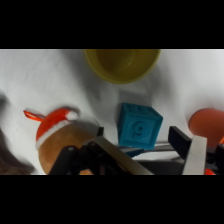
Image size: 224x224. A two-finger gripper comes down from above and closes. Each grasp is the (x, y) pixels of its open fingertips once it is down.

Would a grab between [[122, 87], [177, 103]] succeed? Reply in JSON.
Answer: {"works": false, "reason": "misses"}

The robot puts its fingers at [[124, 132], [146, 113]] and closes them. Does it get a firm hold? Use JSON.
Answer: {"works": false, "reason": "too_narrow"}

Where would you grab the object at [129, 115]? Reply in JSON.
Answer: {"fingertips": [[116, 139], [155, 104]]}

